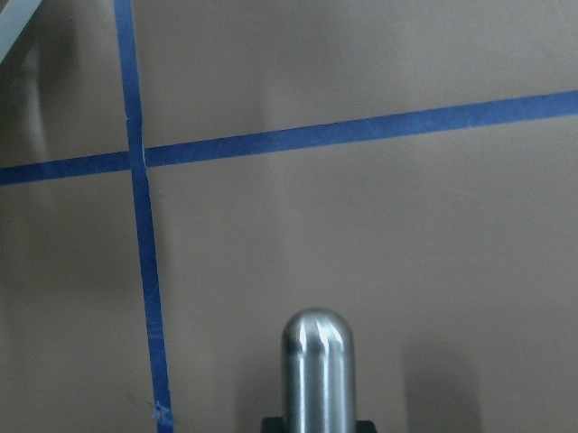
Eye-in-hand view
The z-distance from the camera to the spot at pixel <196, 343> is 21.4 centimetres.
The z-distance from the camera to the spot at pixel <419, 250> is 18.5 centimetres.
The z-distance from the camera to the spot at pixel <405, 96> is 18.4 centimetres.
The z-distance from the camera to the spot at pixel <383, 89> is 18.6 centimetres.
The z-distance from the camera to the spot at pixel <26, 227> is 23.7 centimetres.
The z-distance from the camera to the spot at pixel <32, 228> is 23.6 centimetres.
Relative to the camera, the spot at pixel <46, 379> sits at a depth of 23.9 centimetres.
